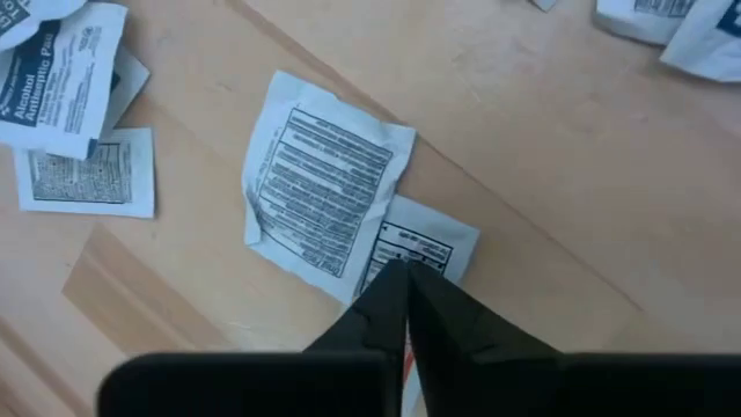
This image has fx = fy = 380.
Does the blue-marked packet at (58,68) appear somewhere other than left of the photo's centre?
No.
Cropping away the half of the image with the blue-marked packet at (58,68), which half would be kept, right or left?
Right.
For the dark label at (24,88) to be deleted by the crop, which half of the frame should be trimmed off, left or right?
Left.
